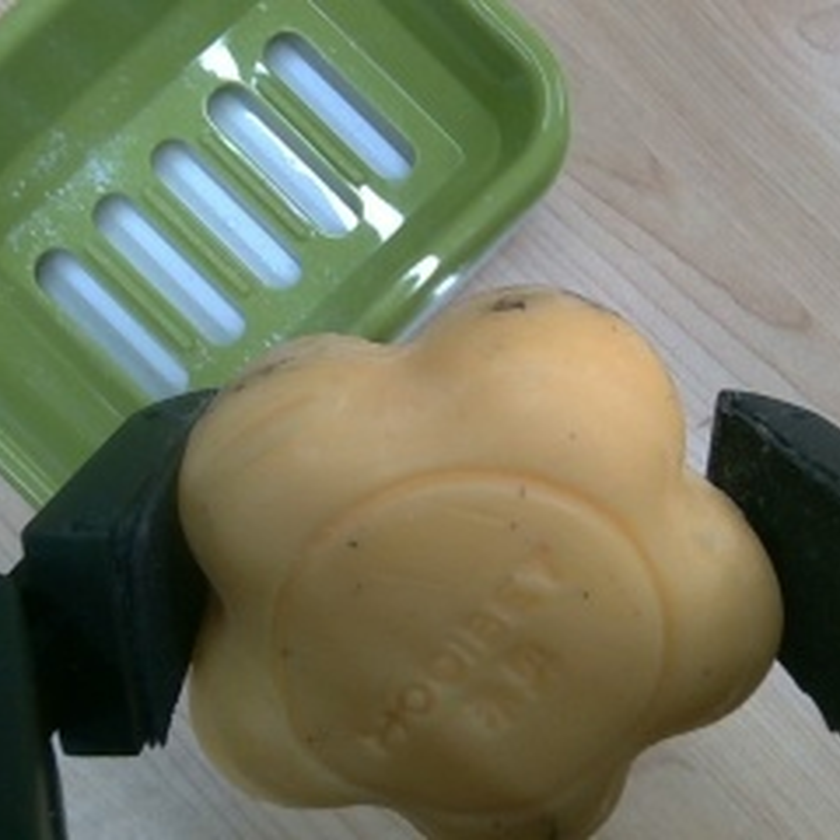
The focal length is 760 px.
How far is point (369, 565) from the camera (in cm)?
6.3
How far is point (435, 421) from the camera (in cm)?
6.3
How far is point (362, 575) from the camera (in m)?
0.06
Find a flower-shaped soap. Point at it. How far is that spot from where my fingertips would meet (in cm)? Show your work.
Where the fingertips would meet: pixel (485, 463), depth ≈ 11.2 cm
Flower-shaped soap: pixel (495, 607), depth ≈ 6.4 cm
Ahead = object depth − fingertip depth = 6.4 − 11.2 = -4.8 cm
Right of the fingertips ≈ -0.3 cm
Down from the fingertips ≈ 0.9 cm
Distance = √(ahead² + right² + down²) = √((-4.8)² + (-0.3)² + 0.9²) = 4.9 cm
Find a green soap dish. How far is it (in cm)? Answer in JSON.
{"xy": [183, 183], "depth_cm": 16.4}
